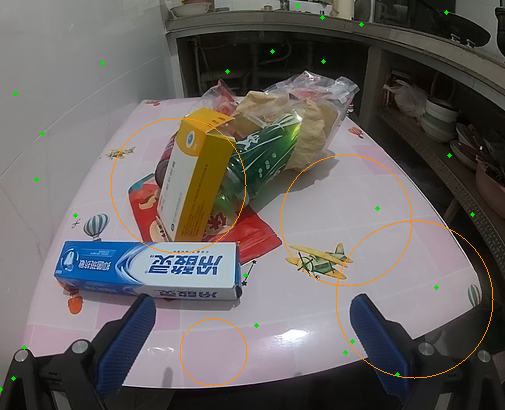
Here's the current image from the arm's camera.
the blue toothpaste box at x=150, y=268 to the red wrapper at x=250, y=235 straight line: 11.7 cm
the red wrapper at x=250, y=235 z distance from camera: 26.8 cm
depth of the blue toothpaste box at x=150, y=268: 19.4 cm
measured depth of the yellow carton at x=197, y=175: 21.2 cm
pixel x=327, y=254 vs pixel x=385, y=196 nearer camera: Pixel x=327, y=254
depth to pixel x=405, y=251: 24.6 cm
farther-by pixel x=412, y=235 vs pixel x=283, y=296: 5.1 cm
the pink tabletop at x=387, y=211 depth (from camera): 29.6 cm
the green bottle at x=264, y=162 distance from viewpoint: 26.9 cm
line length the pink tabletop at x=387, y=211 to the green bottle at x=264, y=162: 18.3 cm
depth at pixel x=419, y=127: 82.7 cm
